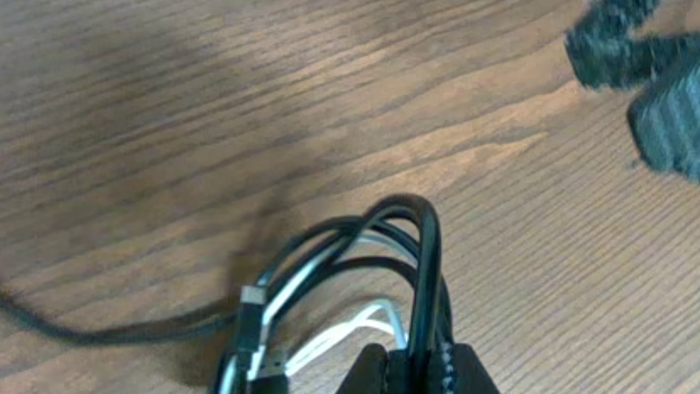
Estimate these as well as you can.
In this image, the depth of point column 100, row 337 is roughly 238 mm.
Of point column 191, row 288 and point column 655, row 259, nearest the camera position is point column 191, row 288.
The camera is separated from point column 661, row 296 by 287 mm.
